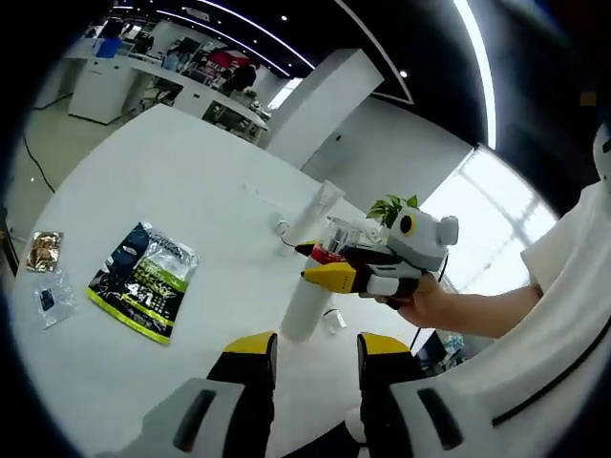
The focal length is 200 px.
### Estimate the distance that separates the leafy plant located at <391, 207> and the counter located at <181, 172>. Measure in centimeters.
107 centimeters.

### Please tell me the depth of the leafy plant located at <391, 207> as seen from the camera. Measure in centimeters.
112 centimeters.

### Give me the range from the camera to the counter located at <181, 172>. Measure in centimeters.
38 centimeters.

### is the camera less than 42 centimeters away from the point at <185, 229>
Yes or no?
Yes.

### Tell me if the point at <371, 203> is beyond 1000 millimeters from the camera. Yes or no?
Yes.

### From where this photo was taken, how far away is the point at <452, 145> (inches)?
83 inches.

